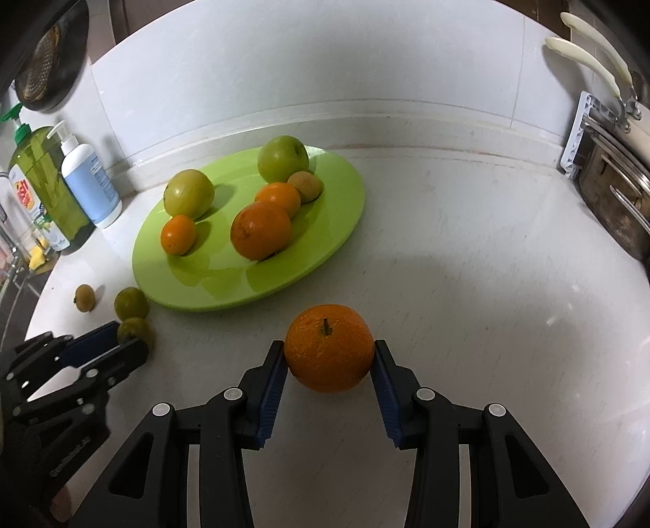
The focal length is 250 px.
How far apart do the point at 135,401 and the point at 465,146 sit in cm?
44.8

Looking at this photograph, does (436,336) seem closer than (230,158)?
Yes

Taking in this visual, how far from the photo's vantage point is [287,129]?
0.865ft

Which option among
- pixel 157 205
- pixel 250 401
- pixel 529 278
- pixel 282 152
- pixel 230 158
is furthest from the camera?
pixel 230 158

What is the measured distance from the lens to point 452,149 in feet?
0.915

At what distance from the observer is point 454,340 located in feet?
0.442

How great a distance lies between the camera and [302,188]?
0.640ft

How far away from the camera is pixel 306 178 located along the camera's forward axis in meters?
0.197

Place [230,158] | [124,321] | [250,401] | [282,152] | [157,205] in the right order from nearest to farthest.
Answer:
[250,401] < [124,321] < [282,152] < [157,205] < [230,158]

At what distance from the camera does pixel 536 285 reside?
14.9 cm

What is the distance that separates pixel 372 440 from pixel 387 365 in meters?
0.049

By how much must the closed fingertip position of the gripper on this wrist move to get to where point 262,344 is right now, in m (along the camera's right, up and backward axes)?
(-0.041, -0.003, -0.016)

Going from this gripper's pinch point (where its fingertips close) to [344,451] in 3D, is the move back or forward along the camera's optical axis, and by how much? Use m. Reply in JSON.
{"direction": "back", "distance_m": 0.024}

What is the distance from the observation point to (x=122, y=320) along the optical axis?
144mm

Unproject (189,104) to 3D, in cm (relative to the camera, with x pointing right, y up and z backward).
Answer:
(-17.8, 22.5, -22.6)

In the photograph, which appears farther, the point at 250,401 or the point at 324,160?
the point at 324,160

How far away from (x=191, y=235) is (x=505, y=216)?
0.950 ft

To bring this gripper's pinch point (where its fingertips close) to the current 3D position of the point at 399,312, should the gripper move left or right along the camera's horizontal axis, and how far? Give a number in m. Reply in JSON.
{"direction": "right", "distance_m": 0.043}

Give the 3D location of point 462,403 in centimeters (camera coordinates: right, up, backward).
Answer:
(7.4, -6.8, -11.2)

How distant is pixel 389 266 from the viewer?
0.172 metres

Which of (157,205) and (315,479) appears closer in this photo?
(315,479)

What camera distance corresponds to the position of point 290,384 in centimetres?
12.9

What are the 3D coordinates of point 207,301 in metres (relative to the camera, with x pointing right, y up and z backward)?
(-0.075, -0.014, -0.142)

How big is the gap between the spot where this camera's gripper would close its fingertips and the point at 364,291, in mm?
48

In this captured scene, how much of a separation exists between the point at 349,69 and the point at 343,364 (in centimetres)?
30.0

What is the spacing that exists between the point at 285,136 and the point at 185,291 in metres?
0.161

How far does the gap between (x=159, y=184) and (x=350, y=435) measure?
0.399 m
